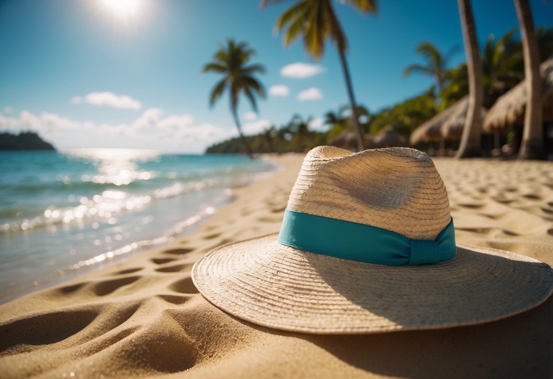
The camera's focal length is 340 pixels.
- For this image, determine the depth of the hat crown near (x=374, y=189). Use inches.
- Its depth is about 14.5 inches.
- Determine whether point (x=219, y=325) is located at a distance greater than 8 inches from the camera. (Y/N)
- Y.
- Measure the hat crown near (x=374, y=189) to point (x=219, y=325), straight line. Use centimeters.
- I get 21.2 centimeters.
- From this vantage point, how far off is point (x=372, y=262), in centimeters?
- Somewhere near 34.9 centimeters.
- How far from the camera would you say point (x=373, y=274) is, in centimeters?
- Its depth is about 34.0 centimeters.
